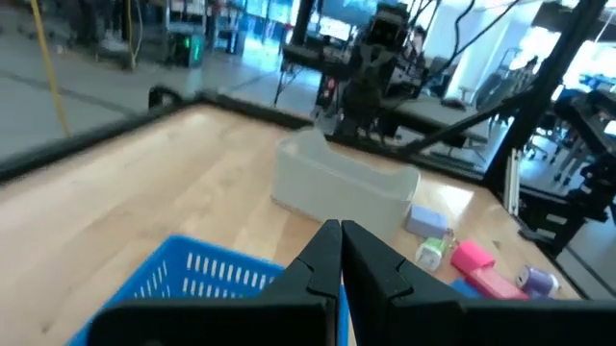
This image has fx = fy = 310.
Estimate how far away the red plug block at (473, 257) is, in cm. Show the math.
Real size ≈ 4.2 cm
Edge pixels: (462, 272), (481, 248)
Size in the image = √((481 − 462)² + (272 − 248)²) = 31 px
Depth = focal length × real size ÷ size in the image = 310 × 4.2 ÷ 31 = 42.0 cm
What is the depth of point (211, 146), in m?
0.574
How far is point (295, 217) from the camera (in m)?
0.440
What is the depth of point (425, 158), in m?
0.799
